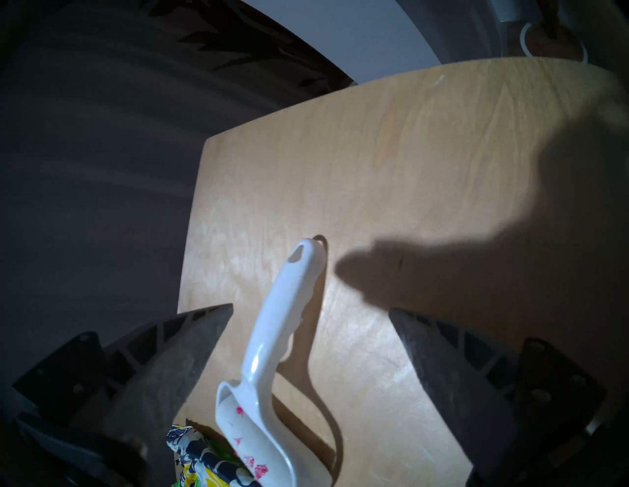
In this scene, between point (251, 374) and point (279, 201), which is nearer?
point (251, 374)

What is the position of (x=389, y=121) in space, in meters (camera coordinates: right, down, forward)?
(0.050, -0.076, 0.145)

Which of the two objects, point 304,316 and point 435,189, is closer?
point 435,189

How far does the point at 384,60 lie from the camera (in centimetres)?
43.1

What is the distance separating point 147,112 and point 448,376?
3.558 feet

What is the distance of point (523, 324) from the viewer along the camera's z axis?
0.09 metres

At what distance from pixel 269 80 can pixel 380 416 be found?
1.25 meters

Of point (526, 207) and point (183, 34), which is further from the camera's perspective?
point (183, 34)

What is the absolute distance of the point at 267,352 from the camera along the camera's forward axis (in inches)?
6.10

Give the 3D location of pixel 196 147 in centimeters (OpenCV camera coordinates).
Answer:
(-46.4, -38.1, 92.2)

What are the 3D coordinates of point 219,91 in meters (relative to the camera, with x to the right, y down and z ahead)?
(-0.375, -0.614, 0.910)

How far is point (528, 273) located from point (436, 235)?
1.80 inches

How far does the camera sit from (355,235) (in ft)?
0.52

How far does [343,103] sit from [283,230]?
0.376ft

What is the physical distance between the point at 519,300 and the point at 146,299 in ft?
3.94

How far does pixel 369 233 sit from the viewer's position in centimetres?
14.9

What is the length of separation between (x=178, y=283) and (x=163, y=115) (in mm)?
700

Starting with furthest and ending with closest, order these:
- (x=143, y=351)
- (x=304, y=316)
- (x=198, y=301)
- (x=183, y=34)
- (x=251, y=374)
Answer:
(x=183, y=34) > (x=198, y=301) > (x=304, y=316) > (x=251, y=374) > (x=143, y=351)

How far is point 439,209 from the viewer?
11.9 cm

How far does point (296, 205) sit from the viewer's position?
205 mm

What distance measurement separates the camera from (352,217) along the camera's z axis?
0.16 meters

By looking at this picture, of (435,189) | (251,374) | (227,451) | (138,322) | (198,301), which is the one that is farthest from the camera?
(138,322)

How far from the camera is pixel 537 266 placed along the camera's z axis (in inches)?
3.38
